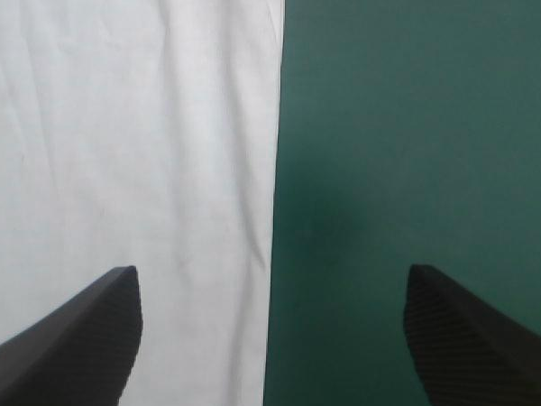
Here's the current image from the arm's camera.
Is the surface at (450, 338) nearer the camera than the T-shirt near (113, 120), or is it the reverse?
The surface at (450, 338)
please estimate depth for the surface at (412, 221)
Around 251 millimeters
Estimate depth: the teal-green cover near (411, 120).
Around 247 millimeters
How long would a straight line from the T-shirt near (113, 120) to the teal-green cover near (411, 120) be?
Around 167 millimeters
